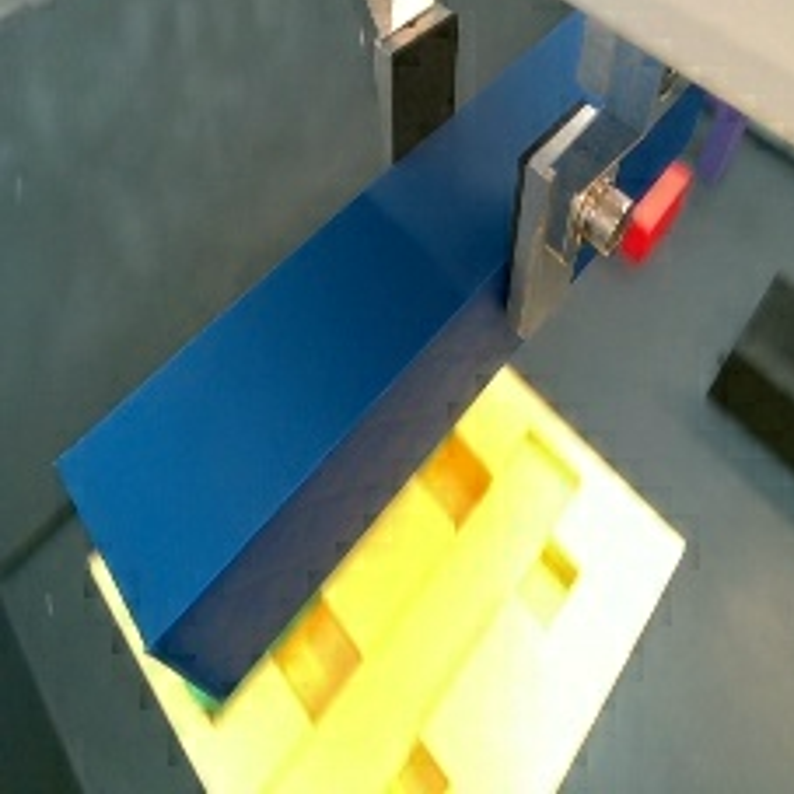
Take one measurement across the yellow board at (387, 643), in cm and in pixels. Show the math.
Real size ≈ 25.8 cm
Edge pixels: (183, 736), (661, 520)
Size in the image = √((661 - 183)² + (736 - 520)²) = 525 px
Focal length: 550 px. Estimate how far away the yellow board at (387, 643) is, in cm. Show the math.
Depth = focal length · real size / size in the image = 550 · 25.8 / 525 = 27.0 cm
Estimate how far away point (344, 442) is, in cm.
11.6
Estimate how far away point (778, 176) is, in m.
0.51
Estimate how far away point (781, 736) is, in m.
0.30
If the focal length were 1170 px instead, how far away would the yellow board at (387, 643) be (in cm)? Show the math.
Depth = focal length · real size / size in the image = 1170 · 25.8 / 525 = 57.5 cm
